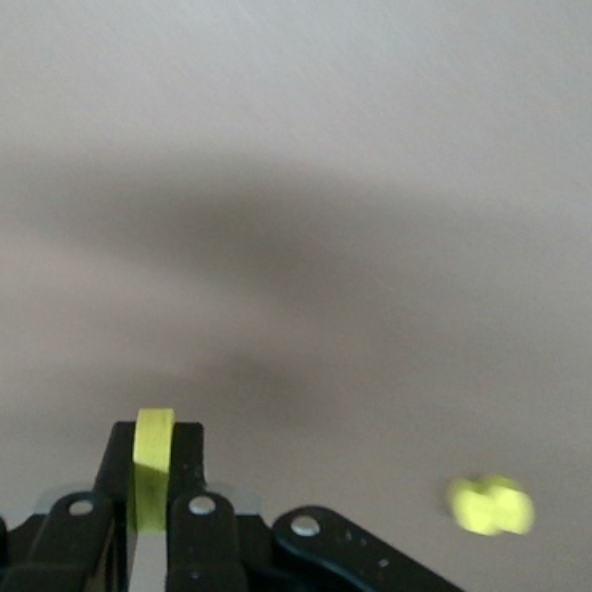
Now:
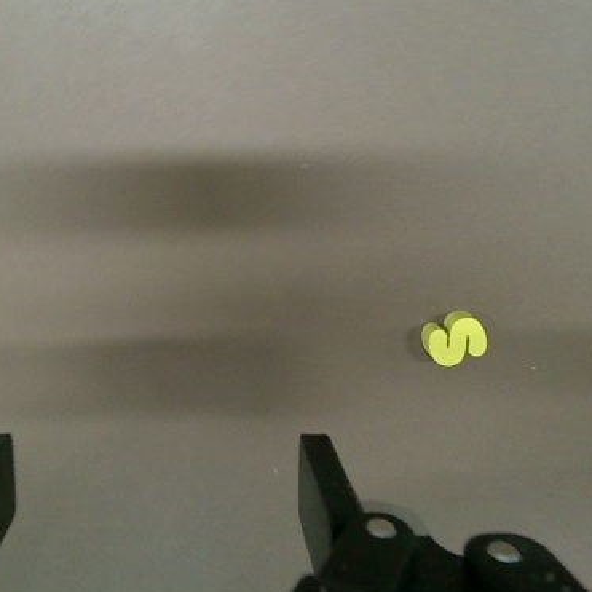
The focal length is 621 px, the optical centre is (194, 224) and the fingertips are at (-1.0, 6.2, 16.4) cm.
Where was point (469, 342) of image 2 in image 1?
[510, 516]
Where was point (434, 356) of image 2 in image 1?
[462, 517]
